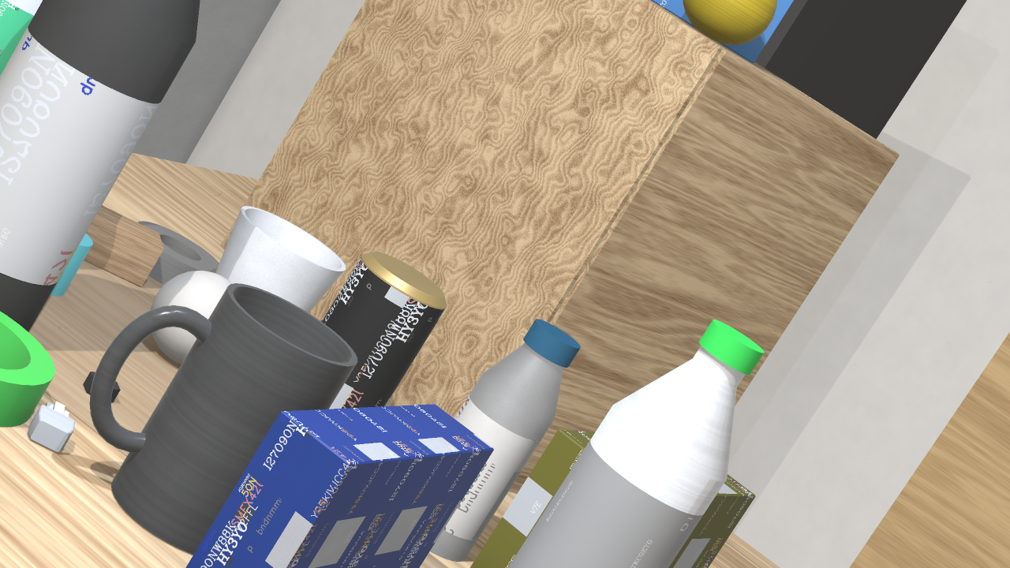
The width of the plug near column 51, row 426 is 2 centimeters.
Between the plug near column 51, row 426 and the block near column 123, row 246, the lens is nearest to the plug.
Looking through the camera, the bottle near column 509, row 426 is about 109 centimeters away.
